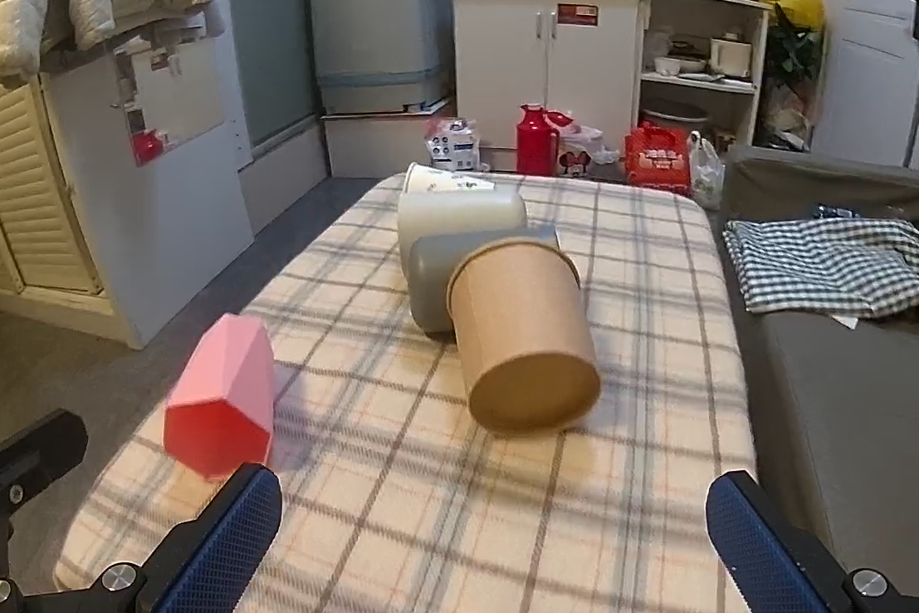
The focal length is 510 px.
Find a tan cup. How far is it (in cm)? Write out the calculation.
Location: (512, 298)
Opposite edges: (502, 240), (542, 431)
Size in the image = √((542 − 502)² + (431 − 240)²) = 195 px
Actual size ≈ 11.5 cm
Depth = focal length × actual size ÷ size in the image = 510 × 11.5 ÷ 195 = 30.1 cm
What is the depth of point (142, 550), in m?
0.216
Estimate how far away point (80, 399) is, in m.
0.987
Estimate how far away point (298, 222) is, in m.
1.721
